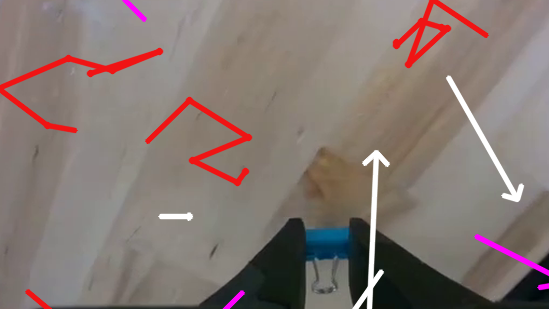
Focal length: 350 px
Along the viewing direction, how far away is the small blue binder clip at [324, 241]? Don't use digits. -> One hundred nine millimetres
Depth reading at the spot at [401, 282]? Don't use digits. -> Sixty-three millimetres
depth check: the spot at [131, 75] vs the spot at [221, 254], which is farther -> The spot at [221, 254]
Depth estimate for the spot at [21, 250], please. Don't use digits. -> One hundred seventeen millimetres
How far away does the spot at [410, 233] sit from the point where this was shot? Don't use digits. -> One hundred twenty-nine millimetres
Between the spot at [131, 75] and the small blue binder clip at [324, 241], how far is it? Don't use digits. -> Seventy-five millimetres
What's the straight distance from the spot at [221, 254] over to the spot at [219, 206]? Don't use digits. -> Twenty millimetres
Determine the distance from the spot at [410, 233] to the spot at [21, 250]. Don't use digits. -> One hundred thirty-six millimetres
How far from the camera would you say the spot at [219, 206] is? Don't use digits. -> One hundred eighteen millimetres
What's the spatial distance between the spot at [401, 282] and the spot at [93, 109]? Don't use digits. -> Ninety-three millimetres
